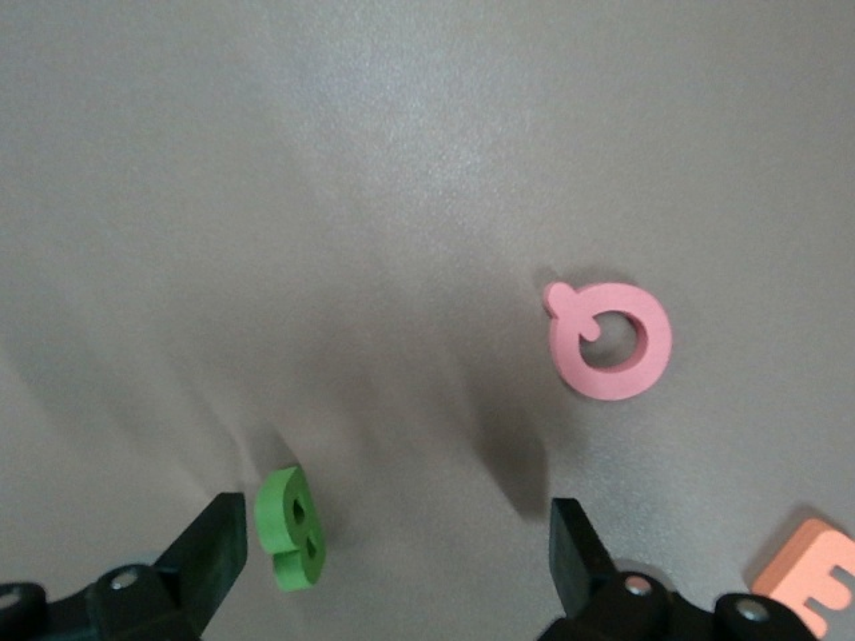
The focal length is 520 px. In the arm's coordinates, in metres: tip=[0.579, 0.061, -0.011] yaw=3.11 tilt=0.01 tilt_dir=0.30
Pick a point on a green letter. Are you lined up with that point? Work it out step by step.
Green letter: pixel (294, 526)
Spot straight below the gripper: (399, 521)
Error right in the picture ≈ -0.028 m
Error up in the picture ≈ 0.008 m
Picture right, in the arm's axes = (cos(yaw), sin(yaw)) = (cos(3.11), sin(3.11)) = (-1.000, 0.032)
Picture up, in the arm's axes = (-sin(yaw), cos(yaw)) = (-0.032, -1.000)
Move = error right × picture right + error up × picture up = -0.028 × (-1.000, 0.032) + 0.008 × (-0.032, -1.000) = (0.028, -0.009) m
Target = tip + move = (0.579, 0.061) + (0.028, -0.009) = (0.607, 0.052) m
Distance to move = √(0.028² + (-0.009)²) = 0.029 m
Lined up (within 0.02 m)? 0.029 ≥ 0.02, so no
